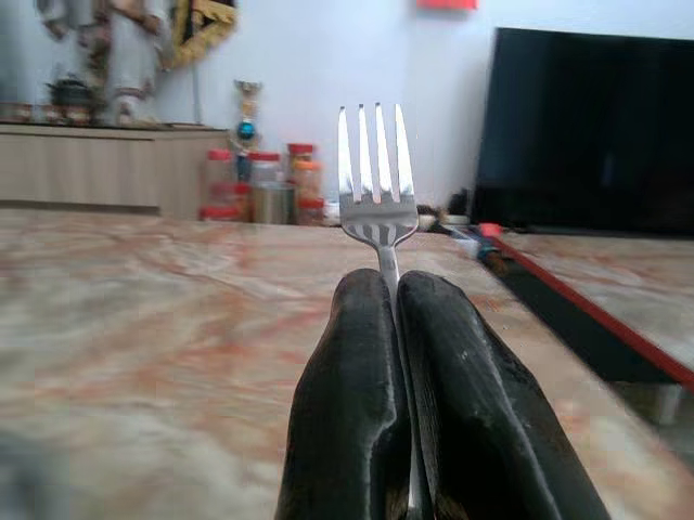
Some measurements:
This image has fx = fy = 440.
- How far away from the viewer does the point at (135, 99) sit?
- That's 48.8 inches.
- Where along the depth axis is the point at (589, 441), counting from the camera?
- Maybe 11.5 inches.
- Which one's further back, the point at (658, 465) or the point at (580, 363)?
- The point at (580, 363), it's more distant.
